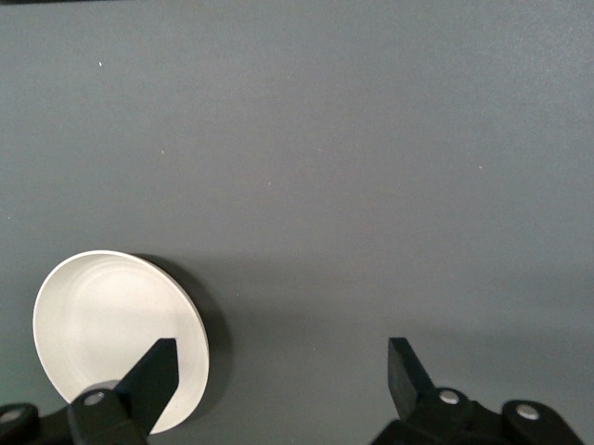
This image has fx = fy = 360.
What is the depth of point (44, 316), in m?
0.371
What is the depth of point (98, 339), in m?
0.390
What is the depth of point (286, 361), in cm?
35.7
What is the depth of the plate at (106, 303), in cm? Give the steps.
Physical size ≈ 19.0 cm
Opposite edges: (36, 305), (208, 368)
Apparent size = √((208 − 36)² + (368 − 305)²) = 183 px
Distance from the camera = focal length × physical size / apparent size = 360 × 19.0 / 183 = 37.4 cm
